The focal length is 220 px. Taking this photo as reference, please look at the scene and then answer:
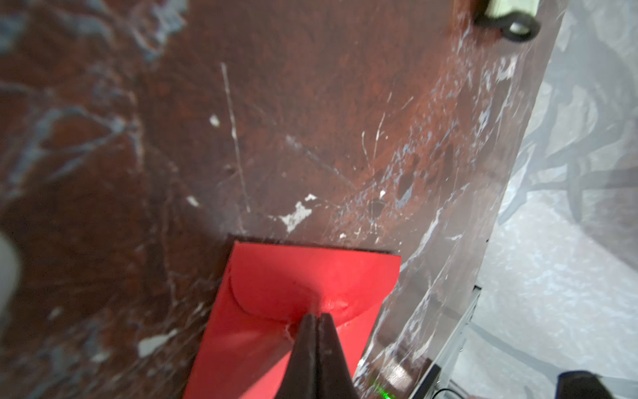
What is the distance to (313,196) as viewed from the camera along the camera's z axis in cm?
8.0

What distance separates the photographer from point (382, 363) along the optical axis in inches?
7.37

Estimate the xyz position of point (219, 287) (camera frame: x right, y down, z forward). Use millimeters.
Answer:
(-29, 24, 65)

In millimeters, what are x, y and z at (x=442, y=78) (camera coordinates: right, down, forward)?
(66, -60, 119)

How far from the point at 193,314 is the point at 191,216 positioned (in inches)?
1.07

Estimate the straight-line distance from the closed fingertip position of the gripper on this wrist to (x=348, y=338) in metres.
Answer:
0.041

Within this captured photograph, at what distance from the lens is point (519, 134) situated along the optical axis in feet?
0.988

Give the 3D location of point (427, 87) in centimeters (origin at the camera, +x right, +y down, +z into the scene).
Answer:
(5.5, -5.2, 11.1)

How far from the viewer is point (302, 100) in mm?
67

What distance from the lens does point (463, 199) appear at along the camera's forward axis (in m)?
0.211

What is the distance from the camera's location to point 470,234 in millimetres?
272

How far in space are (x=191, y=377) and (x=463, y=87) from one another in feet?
0.617

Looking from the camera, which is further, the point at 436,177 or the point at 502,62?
the point at 502,62

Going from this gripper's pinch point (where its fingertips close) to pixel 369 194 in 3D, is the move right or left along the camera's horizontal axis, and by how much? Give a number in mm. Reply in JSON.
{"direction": "right", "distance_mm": 24}

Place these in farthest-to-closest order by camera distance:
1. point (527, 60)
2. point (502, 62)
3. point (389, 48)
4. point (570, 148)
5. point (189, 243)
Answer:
point (570, 148) > point (527, 60) > point (502, 62) > point (389, 48) > point (189, 243)

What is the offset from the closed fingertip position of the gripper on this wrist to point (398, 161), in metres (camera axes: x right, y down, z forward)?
(0.041, -0.068, 0.017)

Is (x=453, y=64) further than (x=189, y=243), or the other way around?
(x=453, y=64)

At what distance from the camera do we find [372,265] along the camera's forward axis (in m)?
0.122

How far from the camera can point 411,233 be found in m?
0.150

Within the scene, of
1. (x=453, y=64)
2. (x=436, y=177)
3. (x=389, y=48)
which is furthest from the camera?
(x=436, y=177)

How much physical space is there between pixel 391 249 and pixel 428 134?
66 millimetres

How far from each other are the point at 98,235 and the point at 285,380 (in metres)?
0.057

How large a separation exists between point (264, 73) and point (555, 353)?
2.176ft

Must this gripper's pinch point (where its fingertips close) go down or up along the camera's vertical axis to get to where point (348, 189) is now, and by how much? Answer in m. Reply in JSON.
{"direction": "up", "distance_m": 0.054}

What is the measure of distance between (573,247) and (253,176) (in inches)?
21.77

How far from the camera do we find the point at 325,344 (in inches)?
2.96
